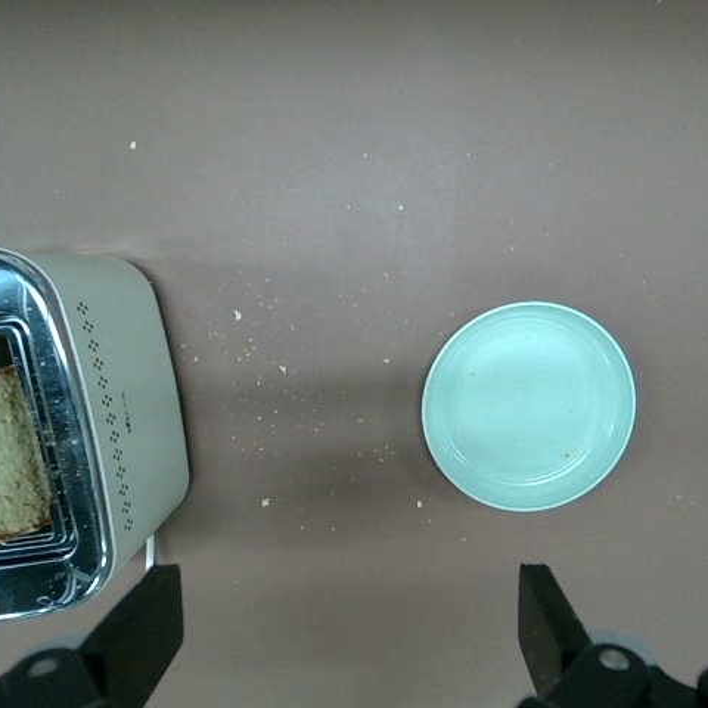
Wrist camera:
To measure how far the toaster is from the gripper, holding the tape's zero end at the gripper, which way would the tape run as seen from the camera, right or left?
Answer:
left
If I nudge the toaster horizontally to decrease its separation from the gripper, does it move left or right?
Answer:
right
